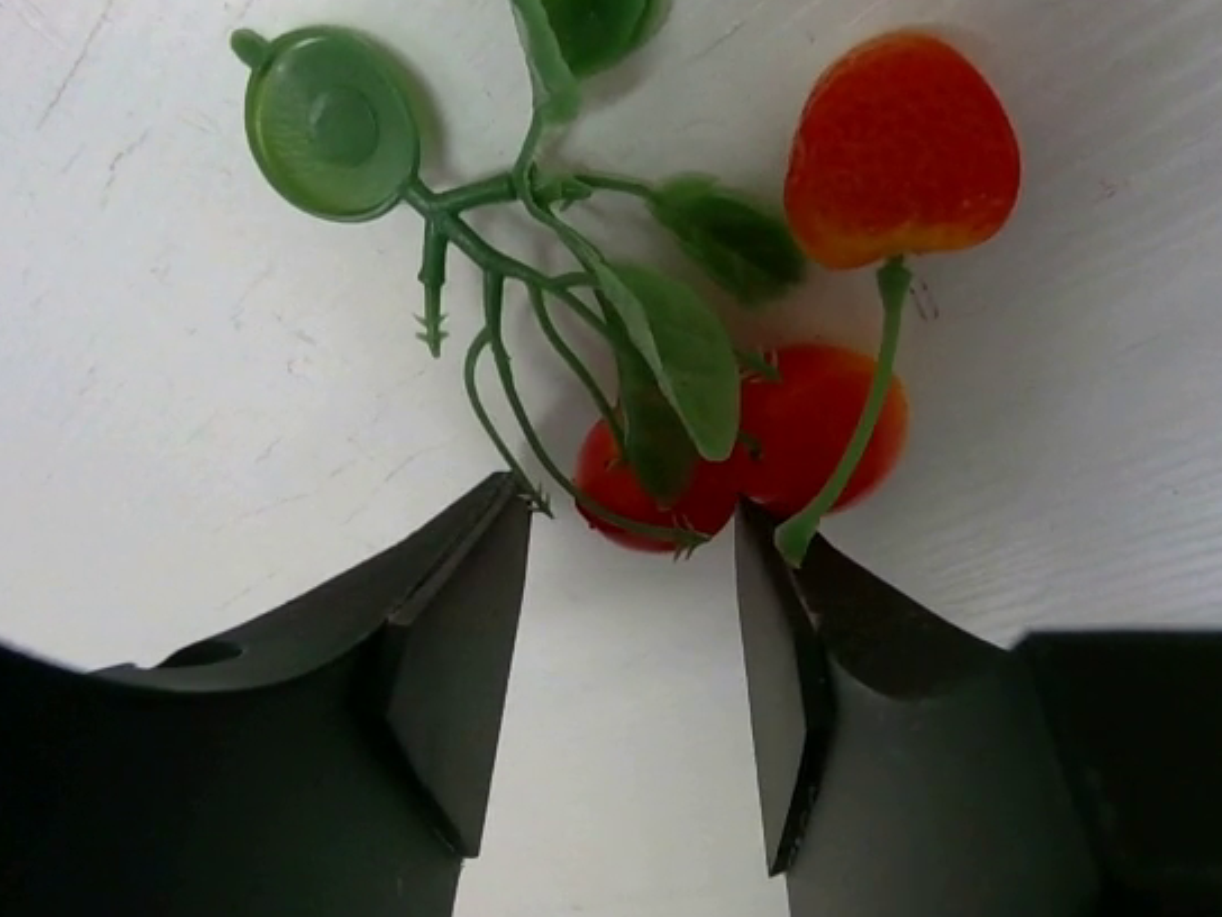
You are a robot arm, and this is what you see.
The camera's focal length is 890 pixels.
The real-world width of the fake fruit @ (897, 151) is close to 2.2 cm.
